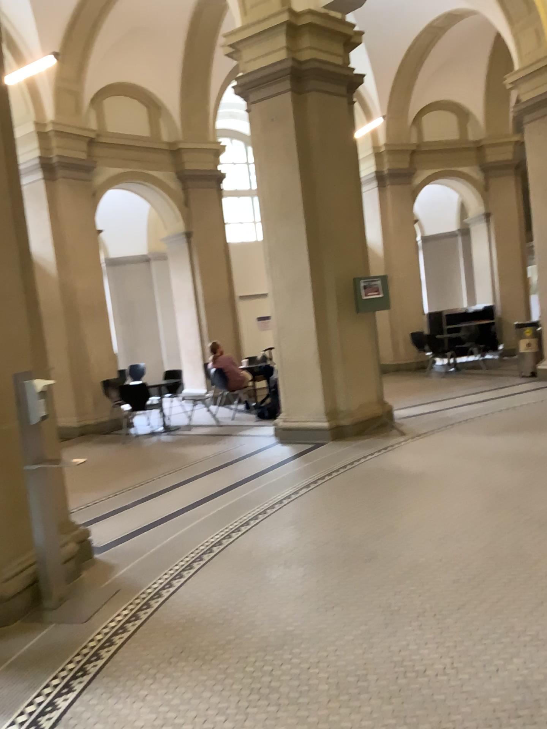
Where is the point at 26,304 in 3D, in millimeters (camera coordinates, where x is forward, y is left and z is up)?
(3824, 1562, 362)

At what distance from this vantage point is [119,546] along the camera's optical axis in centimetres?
425

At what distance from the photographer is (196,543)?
4.14 m

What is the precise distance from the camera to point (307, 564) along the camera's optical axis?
3.61 meters

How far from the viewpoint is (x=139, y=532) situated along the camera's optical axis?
14.7 ft

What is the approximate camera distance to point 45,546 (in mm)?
3434

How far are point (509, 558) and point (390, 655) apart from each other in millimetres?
1141

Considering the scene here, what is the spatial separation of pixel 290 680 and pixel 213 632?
586mm

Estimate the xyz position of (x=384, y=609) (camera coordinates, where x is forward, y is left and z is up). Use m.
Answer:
(2.97, -0.54, -1.20)

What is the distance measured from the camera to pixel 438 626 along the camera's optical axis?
9.06ft

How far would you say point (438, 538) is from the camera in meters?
3.77

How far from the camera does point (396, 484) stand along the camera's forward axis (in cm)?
495

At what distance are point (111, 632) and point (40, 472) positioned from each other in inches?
37.9

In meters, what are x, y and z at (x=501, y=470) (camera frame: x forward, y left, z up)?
(4.99, -1.86, -0.88)

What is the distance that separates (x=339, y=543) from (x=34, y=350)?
7.58 feet

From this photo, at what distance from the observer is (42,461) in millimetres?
3682

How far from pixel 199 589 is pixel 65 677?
2.95 feet
